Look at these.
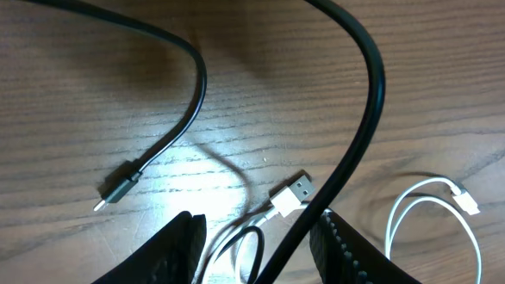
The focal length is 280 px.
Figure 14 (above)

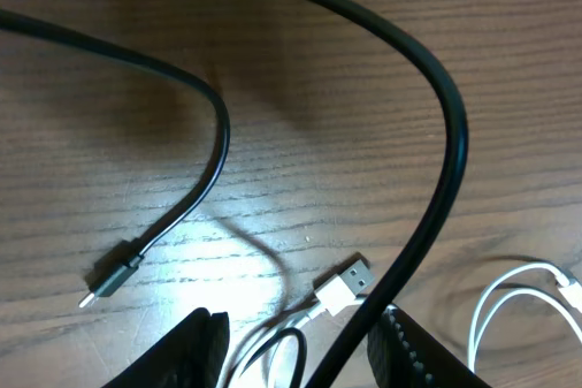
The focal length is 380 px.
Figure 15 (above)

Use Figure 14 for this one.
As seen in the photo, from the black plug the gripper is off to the right.
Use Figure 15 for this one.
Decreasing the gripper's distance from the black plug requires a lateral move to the left.
